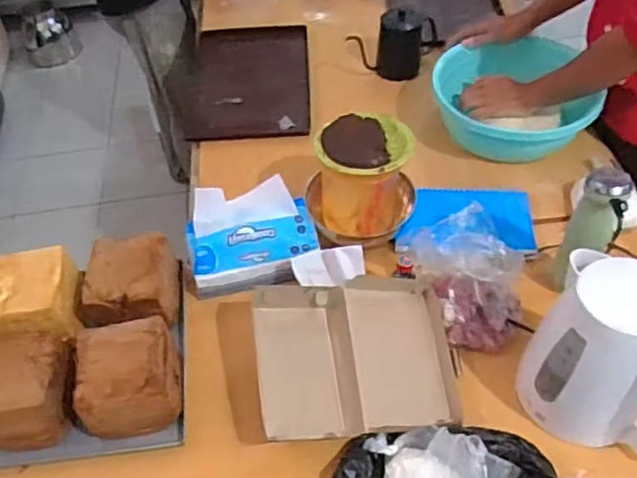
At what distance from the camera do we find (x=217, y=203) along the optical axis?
908mm

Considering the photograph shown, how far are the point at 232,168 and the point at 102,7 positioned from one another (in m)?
0.696

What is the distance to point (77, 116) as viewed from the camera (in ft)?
7.572

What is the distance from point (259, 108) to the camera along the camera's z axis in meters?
1.200

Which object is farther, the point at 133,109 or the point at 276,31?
the point at 133,109

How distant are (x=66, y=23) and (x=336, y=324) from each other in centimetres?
222.1

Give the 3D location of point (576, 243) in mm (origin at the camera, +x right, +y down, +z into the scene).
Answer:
(323, 6, 810)

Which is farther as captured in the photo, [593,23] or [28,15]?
[28,15]

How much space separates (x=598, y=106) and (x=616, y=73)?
0.053 meters

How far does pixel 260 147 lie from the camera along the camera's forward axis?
1154 mm

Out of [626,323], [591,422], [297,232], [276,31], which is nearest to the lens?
[626,323]

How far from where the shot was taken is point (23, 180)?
203.7 centimetres

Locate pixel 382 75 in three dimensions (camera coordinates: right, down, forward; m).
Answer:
(0.123, -0.313, 1.234)

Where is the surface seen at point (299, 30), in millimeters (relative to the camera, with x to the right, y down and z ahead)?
(-41, -435, 1340)

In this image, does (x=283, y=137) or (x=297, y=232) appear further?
(x=283, y=137)

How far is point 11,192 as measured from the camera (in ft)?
6.525

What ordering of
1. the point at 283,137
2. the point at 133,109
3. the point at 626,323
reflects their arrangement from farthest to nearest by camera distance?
1. the point at 133,109
2. the point at 283,137
3. the point at 626,323

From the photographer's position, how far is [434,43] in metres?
1.244

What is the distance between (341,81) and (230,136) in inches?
9.26

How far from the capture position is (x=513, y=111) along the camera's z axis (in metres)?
1.076

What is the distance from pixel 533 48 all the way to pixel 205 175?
0.610m

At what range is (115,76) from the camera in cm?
249.9

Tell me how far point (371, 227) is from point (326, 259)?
0.355ft
